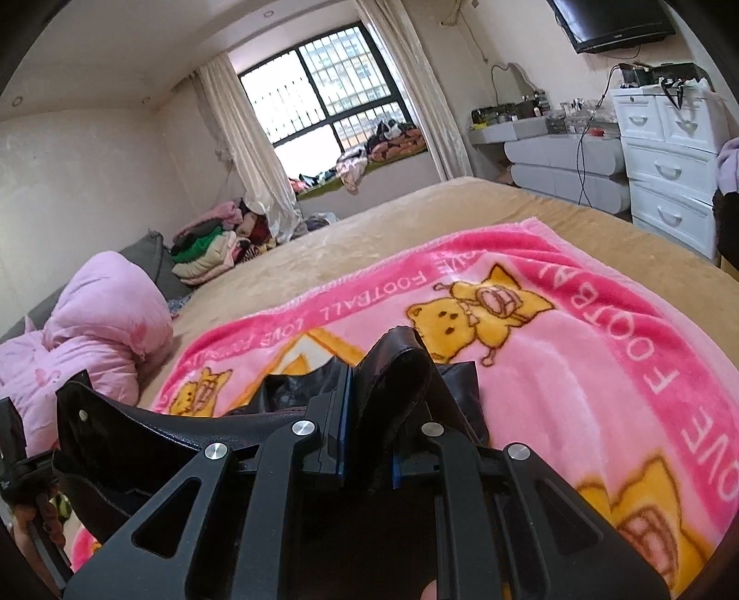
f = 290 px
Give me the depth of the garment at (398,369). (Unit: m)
0.083 metres
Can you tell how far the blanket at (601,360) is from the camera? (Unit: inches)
8.5 inches
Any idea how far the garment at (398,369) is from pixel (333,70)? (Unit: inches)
147.6 inches
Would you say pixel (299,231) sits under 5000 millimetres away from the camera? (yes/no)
yes
